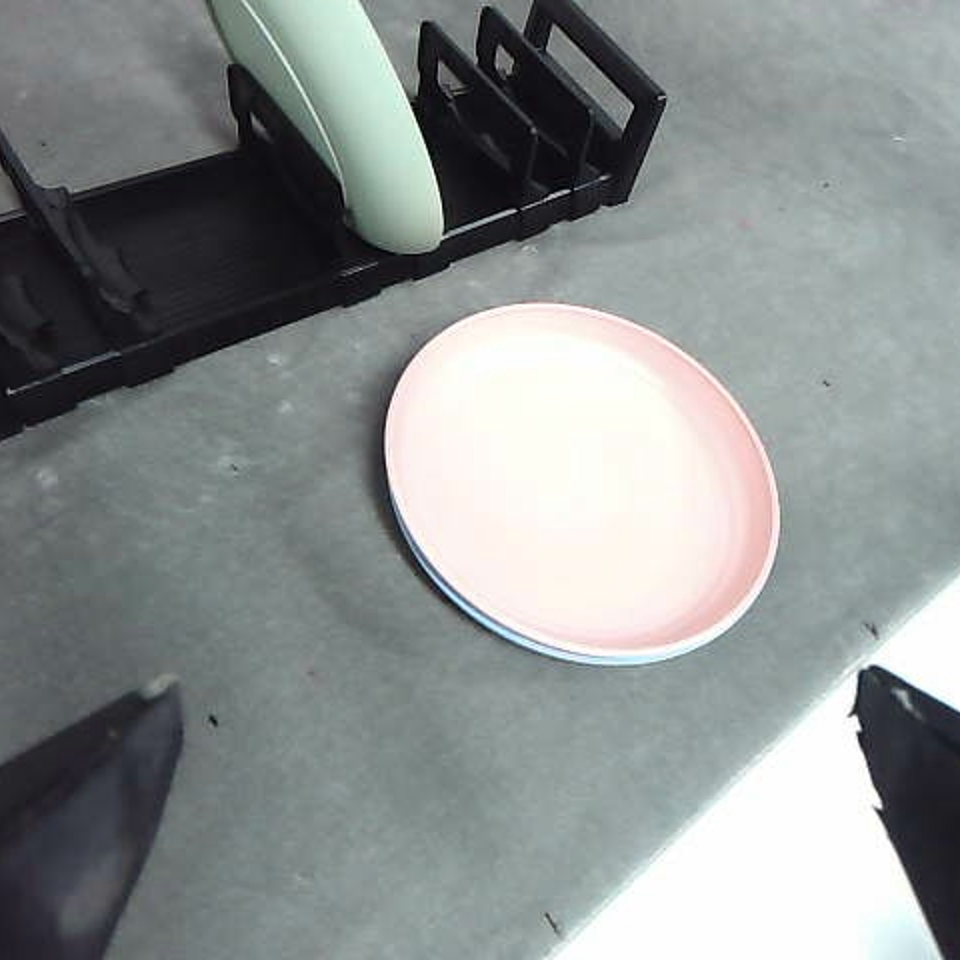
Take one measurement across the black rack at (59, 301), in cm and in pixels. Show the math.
Actual size ≈ 13.1 cm
Opposite edges: (232, 67), (324, 308)
Apparent size = √((324 - 232)² + (308 - 67)²) = 258 px
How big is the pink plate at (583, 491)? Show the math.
Actual size ≈ 20.1 cm
Opposite edges: (411, 362), (749, 604)
Apparent size = √((749 - 411)² + (604 - 362)²) = 416 px
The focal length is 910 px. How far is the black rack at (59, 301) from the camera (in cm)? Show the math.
Distance = focal length × actual size / apparent size = 910 × 13.1 / 258 = 46.2 cm
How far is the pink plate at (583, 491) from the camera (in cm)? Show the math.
Distance = focal length × actual size / apparent size = 910 × 20.1 / 416 = 44.0 cm
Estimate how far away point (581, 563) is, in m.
0.446
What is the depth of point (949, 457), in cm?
54.7
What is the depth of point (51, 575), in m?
0.393
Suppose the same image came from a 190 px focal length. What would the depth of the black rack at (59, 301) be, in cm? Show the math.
Distance = focal length × actual size / apparent size = 190 × 13.1 / 258 = 9.6 cm
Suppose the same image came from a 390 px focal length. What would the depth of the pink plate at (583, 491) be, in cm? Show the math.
Distance = focal length × actual size / apparent size = 390 × 20.1 / 416 = 18.8 cm
